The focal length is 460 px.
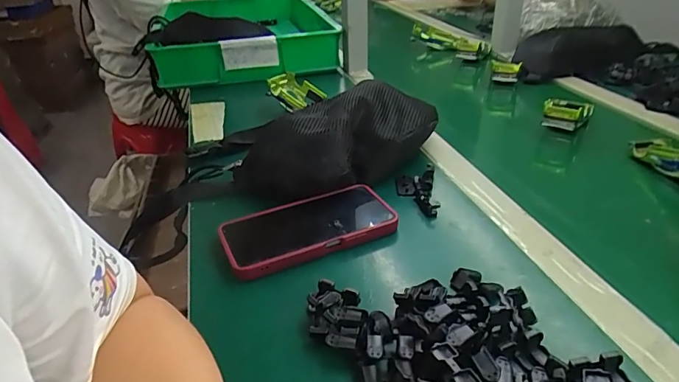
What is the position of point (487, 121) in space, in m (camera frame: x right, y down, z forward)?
(0.276, -0.130, 0.854)

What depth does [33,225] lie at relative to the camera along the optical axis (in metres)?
0.215

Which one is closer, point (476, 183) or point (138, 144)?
point (476, 183)

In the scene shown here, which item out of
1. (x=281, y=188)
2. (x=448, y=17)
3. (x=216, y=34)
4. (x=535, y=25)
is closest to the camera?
(x=281, y=188)

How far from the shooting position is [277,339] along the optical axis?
0.356 m

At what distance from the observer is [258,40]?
2.617ft

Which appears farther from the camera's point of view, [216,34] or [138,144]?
[138,144]

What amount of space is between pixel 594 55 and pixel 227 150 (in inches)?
24.59

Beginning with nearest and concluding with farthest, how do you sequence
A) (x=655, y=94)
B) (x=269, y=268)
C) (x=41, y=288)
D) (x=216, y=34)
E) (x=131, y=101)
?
(x=41, y=288)
(x=269, y=268)
(x=655, y=94)
(x=216, y=34)
(x=131, y=101)

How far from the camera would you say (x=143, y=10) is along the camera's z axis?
1196 mm

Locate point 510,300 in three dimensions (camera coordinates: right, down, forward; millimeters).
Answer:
(120, 77, 321)

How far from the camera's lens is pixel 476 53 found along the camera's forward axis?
2.889 ft

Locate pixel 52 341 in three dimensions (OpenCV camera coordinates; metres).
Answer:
(-0.147, 0.077, 0.234)

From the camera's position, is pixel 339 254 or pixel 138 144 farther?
pixel 138 144

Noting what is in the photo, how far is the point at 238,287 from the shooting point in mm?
408

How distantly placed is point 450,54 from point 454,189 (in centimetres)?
57.2

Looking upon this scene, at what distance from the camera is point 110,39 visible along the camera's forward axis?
1298mm

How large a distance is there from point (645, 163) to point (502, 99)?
275 mm

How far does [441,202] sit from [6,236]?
0.390 meters

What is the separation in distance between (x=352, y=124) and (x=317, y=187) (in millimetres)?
89

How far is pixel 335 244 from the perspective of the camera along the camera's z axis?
1.407ft

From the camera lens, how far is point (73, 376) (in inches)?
9.85

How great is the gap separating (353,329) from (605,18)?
2.856 ft
